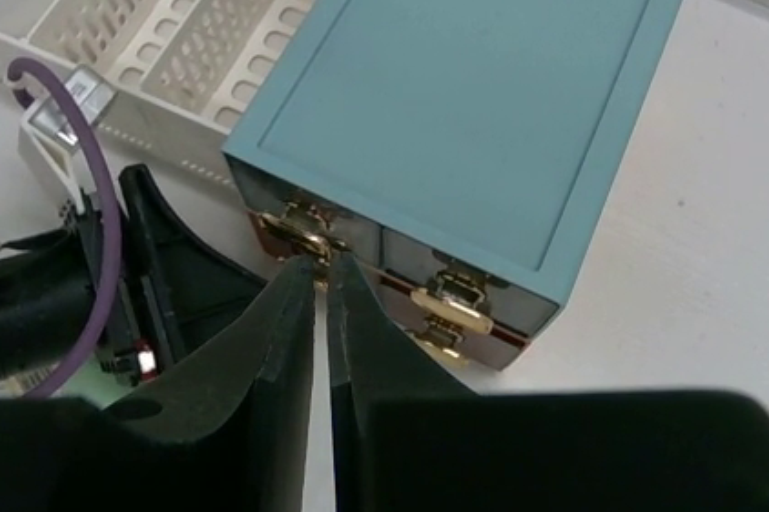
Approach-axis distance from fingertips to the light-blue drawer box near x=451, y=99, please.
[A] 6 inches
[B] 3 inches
A
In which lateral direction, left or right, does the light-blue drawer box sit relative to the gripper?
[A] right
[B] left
A
